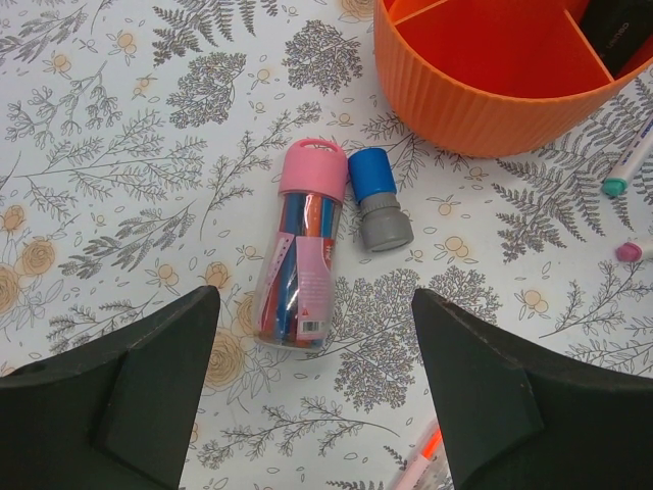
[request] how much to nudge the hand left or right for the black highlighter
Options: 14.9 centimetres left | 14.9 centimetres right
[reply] 14.9 centimetres right
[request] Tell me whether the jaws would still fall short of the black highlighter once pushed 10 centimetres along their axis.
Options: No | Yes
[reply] Yes
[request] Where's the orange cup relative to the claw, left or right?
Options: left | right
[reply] right
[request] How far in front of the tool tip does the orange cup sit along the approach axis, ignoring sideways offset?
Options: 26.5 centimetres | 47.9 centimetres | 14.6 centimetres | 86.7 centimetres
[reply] 14.6 centimetres
